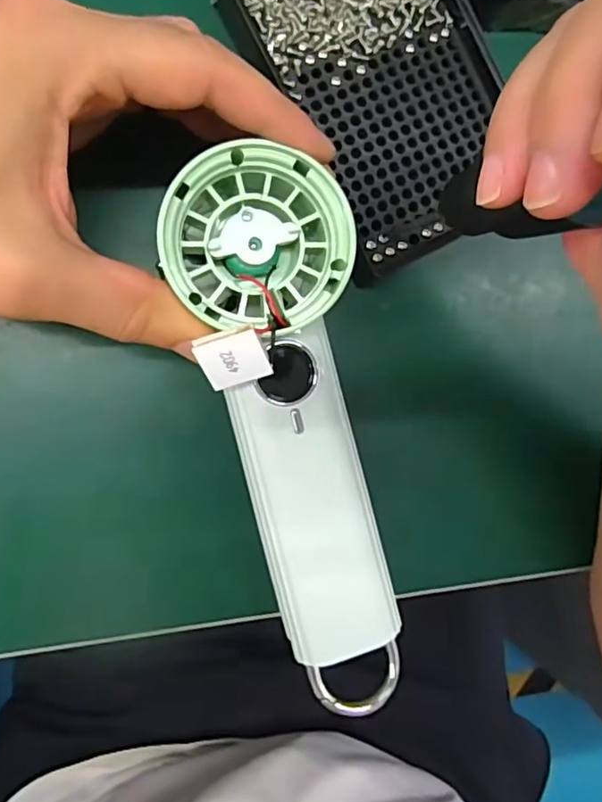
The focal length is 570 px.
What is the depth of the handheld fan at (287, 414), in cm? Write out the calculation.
Opposite edges: (262, 141), (330, 712)
Physical span ≈ 19.1 cm
Span in the image = √((330 - 262)² + (712 - 141)²) = 575 px
Depth = focal length · physical span / span in the image = 570 · 19.1 / 575 = 18.9 cm
